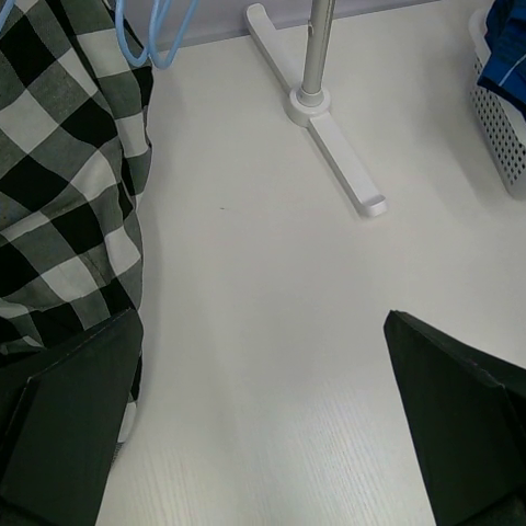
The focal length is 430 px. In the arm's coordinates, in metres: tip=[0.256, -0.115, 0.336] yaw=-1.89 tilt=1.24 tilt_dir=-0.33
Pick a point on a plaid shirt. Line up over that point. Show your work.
Plaid shirt: pixel (33, 178)
Going straight down, the gripper lands at: (249, 399)
Gap right in the picture ≈ -0.193 m
Gap up in the picture ≈ 0.167 m
Picture right, in the arm's axes = (cos(yaw), sin(yaw)) = (cos(-1.89), sin(-1.89)) = (-0.314, -0.949)
Picture up, in the arm's axes = (-sin(yaw), cos(yaw)) = (0.949, -0.314)
Move = gap right × picture right + gap up × picture up = -0.193 × (-0.314, -0.949) + 0.167 × (0.949, -0.314) = (0.219, 0.131) m
Goal = tip + move = (0.256, -0.115) + (0.219, 0.131) = (0.475, 0.016) m
Distance to move = √(0.219² + 0.131²) = 0.255 m
Lined up before the move (within 0.02 m)? 0.255 ≥ 0.02, so no
